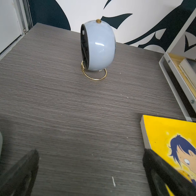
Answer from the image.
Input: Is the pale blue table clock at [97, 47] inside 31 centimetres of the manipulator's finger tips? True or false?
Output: true
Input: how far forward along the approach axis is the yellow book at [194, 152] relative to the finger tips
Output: around 5.3 centimetres
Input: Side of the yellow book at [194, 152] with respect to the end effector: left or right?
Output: right
